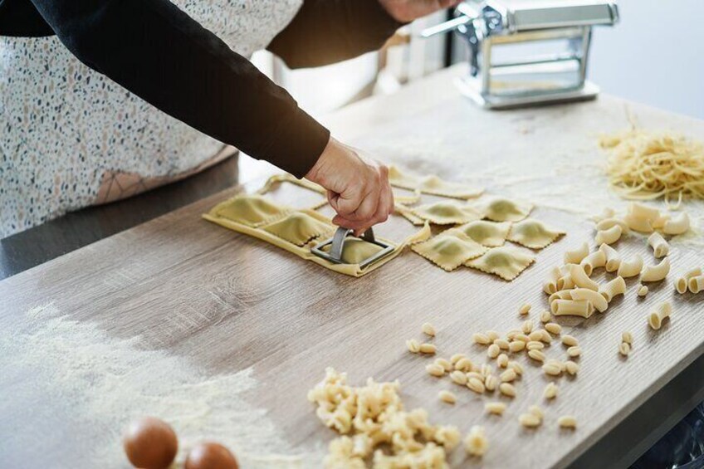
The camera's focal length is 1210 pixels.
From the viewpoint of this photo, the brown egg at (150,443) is 94.6 centimeters away.
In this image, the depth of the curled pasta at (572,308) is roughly 111.2 centimeters.
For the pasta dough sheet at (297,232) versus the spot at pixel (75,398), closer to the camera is the spot at pixel (75,398).
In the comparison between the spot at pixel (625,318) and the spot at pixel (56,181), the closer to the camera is the spot at pixel (625,318).
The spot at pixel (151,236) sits 126.4 centimeters from the camera.
